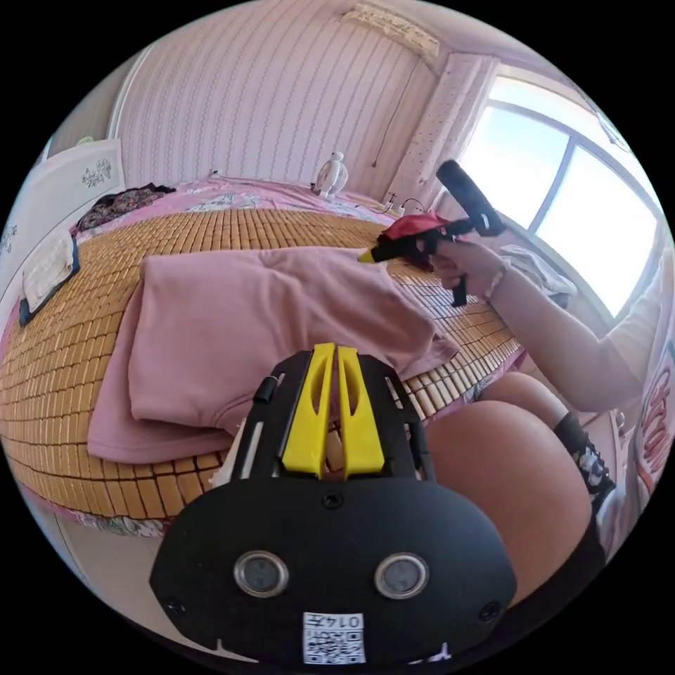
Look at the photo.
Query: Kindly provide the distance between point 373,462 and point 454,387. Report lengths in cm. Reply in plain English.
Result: It's about 29.9 cm.
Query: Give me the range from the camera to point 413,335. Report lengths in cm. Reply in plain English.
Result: 28.4 cm or so.
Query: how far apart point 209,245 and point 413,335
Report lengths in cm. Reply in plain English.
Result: roughly 49.0 cm
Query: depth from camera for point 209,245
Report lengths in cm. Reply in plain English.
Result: Roughly 38.1 cm from the viewpoint.
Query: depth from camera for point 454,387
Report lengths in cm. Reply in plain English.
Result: Estimated at 29.5 cm.
